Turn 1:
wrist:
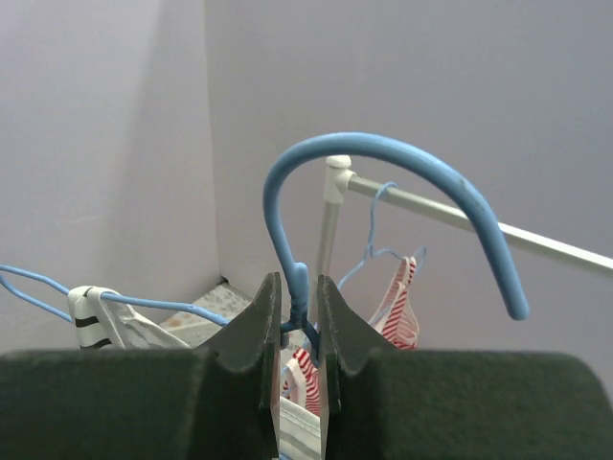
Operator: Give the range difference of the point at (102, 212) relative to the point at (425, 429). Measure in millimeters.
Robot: about 754 mm
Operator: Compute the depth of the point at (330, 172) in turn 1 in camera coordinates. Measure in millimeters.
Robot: about 468 mm
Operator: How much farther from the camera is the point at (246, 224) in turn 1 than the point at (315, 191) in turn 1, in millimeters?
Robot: about 175 mm
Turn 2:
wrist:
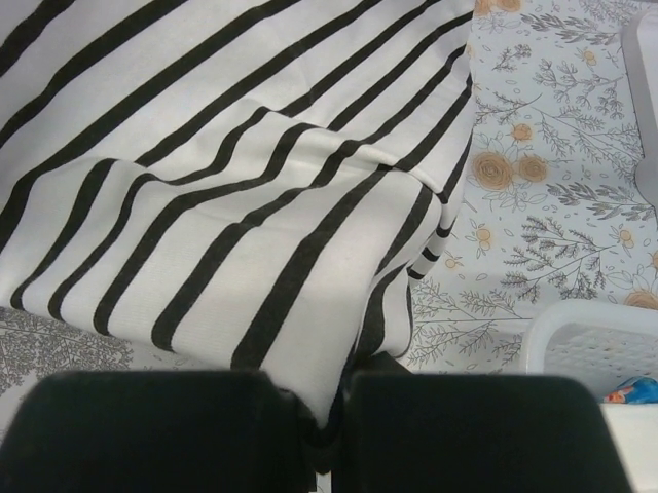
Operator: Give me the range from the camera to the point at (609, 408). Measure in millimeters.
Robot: about 283 mm
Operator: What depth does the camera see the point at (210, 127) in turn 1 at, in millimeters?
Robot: about 940 mm
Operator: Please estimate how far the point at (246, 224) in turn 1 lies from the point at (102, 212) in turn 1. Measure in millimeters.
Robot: about 349 mm
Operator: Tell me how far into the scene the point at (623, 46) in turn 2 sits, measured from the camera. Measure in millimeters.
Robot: about 433 mm
